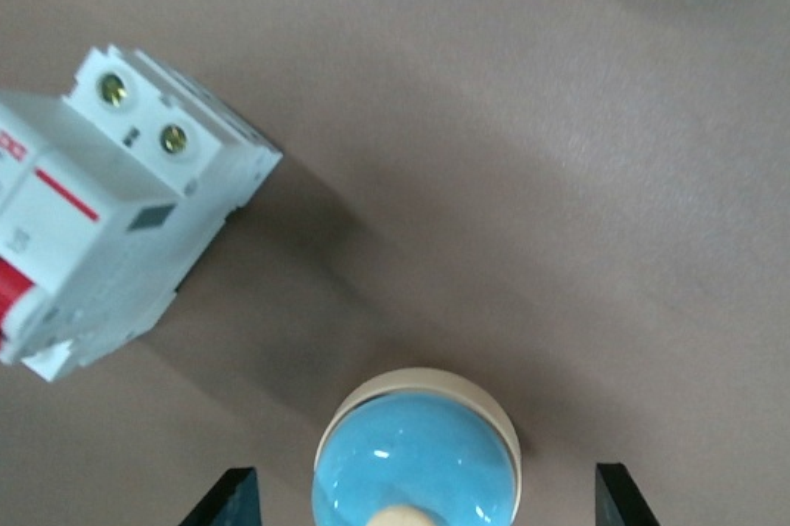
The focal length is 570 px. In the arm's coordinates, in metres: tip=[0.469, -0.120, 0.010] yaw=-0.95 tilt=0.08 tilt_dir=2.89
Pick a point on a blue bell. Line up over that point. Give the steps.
Blue bell: at (414, 479)
Where the gripper would land: (427, 475)
Error right in the picture ≈ -0.001 m
Error up in the picture ≈ 0.008 m
Picture right, in the arm's axes = (cos(yaw), sin(yaw)) = (cos(-0.95), sin(-0.95)) = (0.582, -0.813)
Picture up, in the arm's axes = (-sin(yaw), cos(yaw)) = (0.813, 0.582)
Move = error right × picture right + error up × picture up = -0.001 × (0.582, -0.813) + 0.008 × (0.813, 0.582) = (0.006, 0.005) m
Goal = tip + move = (0.469, -0.120) + (0.006, 0.005) = (0.475, -0.115) m
Length of the move = √(0.006² + 0.005²) = 0.008 m
Lined up before moving (within 0.02 m)? 0.008 < 0.02, so yes
